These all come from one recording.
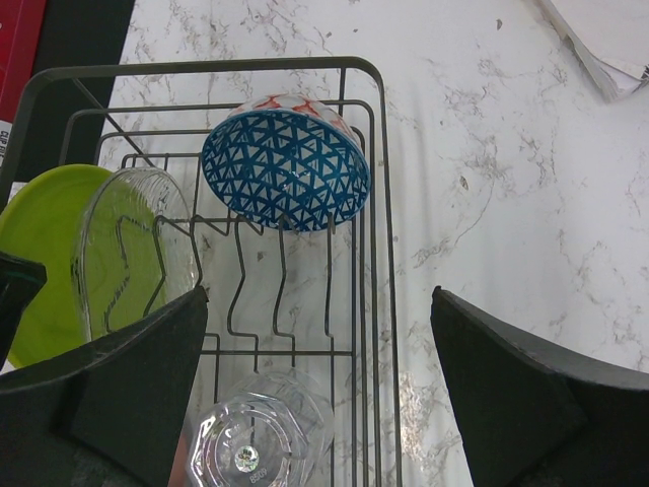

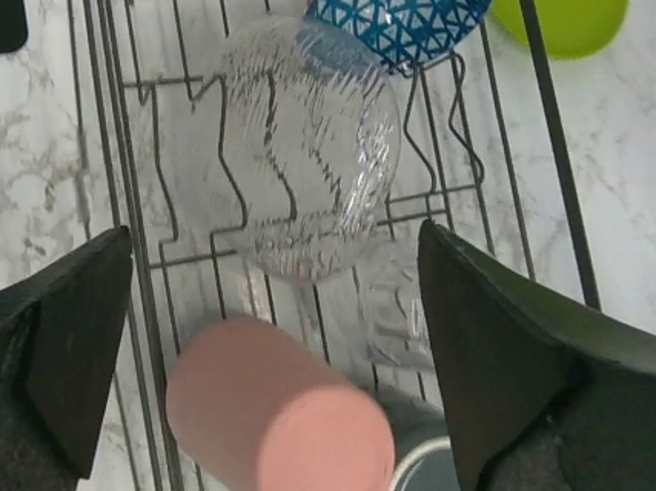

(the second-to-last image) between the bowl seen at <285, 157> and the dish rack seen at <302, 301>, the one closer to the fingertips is the bowl.
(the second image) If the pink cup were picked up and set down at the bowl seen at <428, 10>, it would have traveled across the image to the right.
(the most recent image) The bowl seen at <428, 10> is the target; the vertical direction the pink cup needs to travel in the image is up.
